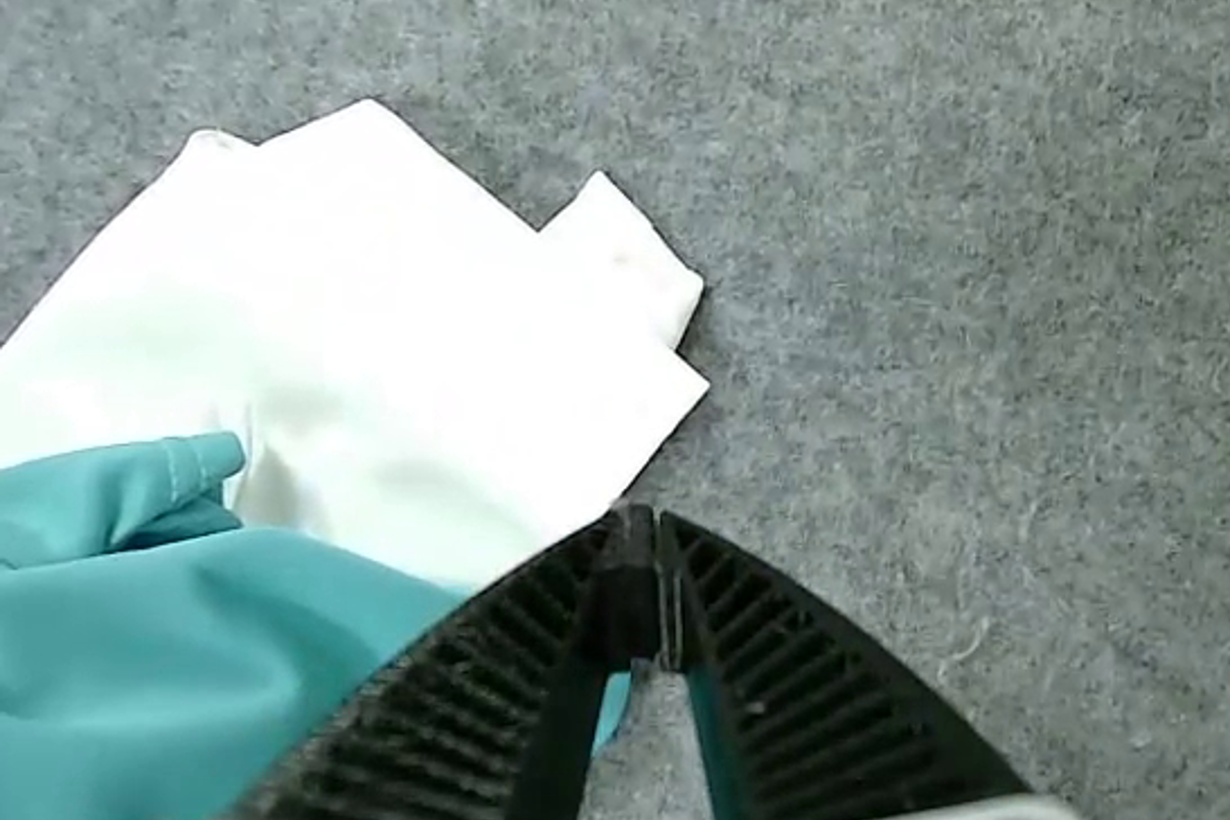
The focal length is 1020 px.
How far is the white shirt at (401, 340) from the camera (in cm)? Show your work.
True size ≈ 14.1 cm
Edge pixels: (82, 255), (684, 417)
Size in pixels = √((684 − 82)² + (417 − 255)²) = 623 px
Depth = focal length × true size ÷ size in pixels = 1020 × 14.1 ÷ 623 = 23.1 cm
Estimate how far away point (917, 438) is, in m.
0.247
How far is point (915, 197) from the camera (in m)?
0.246
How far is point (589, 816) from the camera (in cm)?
24.9
